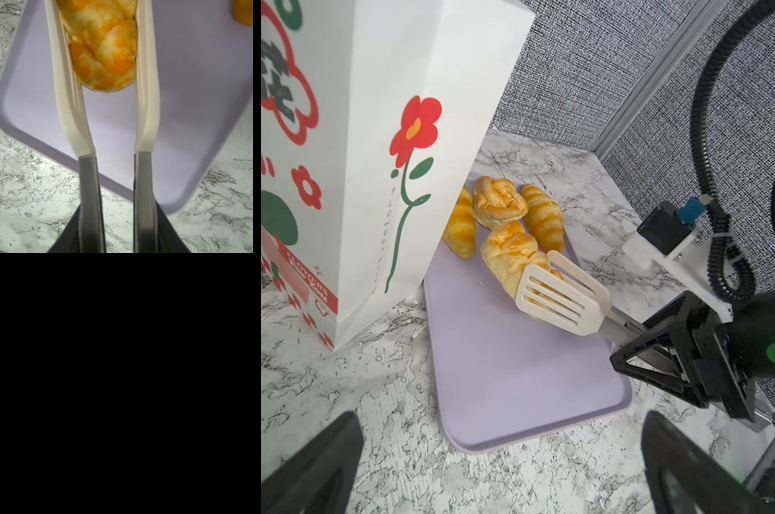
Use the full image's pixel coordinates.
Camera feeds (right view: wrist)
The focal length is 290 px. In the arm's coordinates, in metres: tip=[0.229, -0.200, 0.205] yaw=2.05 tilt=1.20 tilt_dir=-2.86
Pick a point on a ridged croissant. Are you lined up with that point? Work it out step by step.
Ridged croissant: at (462, 222)
Going straight down, the gripper lands at: (387, 485)
Error right in the image ≈ 0.031 m
Error up in the image ≈ 0.263 m
Image right, in the arm's axes = (cos(yaw), sin(yaw)) = (cos(2.05), sin(2.05)) = (-0.461, 0.887)
Image up, in the arm's axes = (-sin(yaw), cos(yaw)) = (-0.887, -0.461)
Move = error right * image right + error up * image up = 0.031 * (-0.461, 0.887) + 0.263 * (-0.887, -0.461) = (-0.248, -0.094) m
Goal = tip + move = (0.229, -0.200) + (-0.248, -0.094) = (-0.019, -0.294) m
Length of the move = sqrt((-0.248)^2 + (-0.094)^2) = 0.265 m
Lined up (within 0.02 m)? 0.265 >= 0.02, so no
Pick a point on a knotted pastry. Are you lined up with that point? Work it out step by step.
Knotted pastry: at (498, 205)
Going straight down, the gripper lands at: (387, 485)
Error right in the image ≈ 0.081 m
Error up in the image ≈ 0.313 m
Image right, in the arm's axes = (cos(yaw), sin(yaw)) = (cos(2.05), sin(2.05)) = (-0.461, 0.887)
Image up, in the arm's axes = (-sin(yaw), cos(yaw)) = (-0.887, -0.461)
Move = error right * image right + error up * image up = 0.081 * (-0.461, 0.887) + 0.313 * (-0.887, -0.461) = (-0.315, -0.072) m
Goal = tip + move = (0.229, -0.200) + (-0.315, -0.072) = (-0.086, -0.272) m
Length of the move = sqrt((-0.315)^2 + (-0.072)^2) = 0.323 m
Lined up (within 0.02 m)? 0.323 >= 0.02, so no
